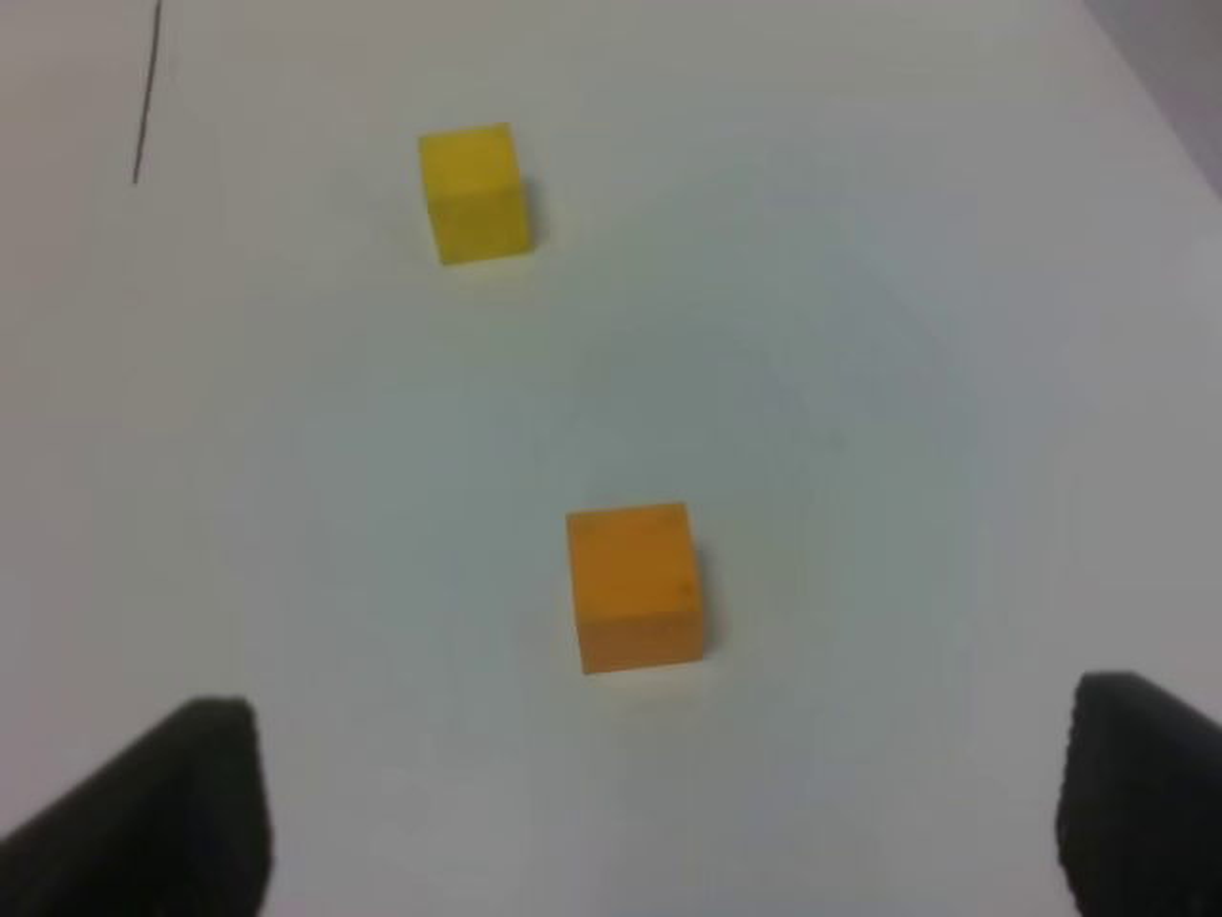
### If the gripper fingers can only open to 0.09m, is the yellow cube at pixel (474, 191) narrow enough to fit between them? Yes or no?
Yes

### Assuming the orange cube at pixel (636, 585) stays put, should the yellow cube at pixel (474, 191) be carried down or up in the picture to reach it?
Down

### Given a 0.05m finger opening, is the orange cube at pixel (636, 585) narrow enough? Yes or no?
Yes

